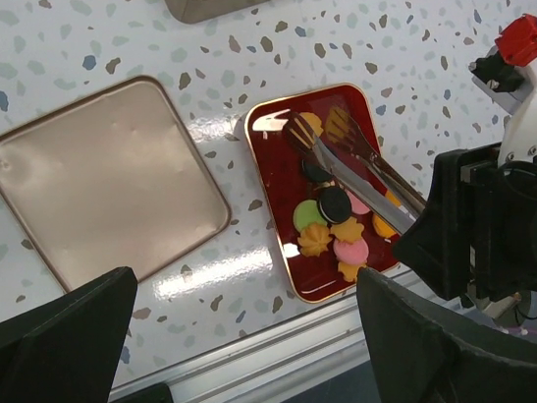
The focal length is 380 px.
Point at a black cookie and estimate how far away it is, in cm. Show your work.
Position in the image: (334, 202)
Opposite edges: (328, 188), (340, 222)
Size in pixels = √((340 - 328)² + (222 - 188)²) = 36 px
Physical size ≈ 4.3 cm
Depth = focal length · physical size / size in pixels = 380 · 4.3 / 36 = 45.4 cm
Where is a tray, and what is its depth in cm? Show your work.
Position in the image: (107, 185)
Opposite edges: (25, 232), (191, 141)
Size in pixels = √((191 - 25)² + (232 - 141)²) = 189 px
Physical size ≈ 18.5 cm
Depth = focal length · physical size / size in pixels = 380 · 18.5 / 189 = 37.2 cm
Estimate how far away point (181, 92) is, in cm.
41.5
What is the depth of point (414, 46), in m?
0.529
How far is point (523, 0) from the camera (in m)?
0.609
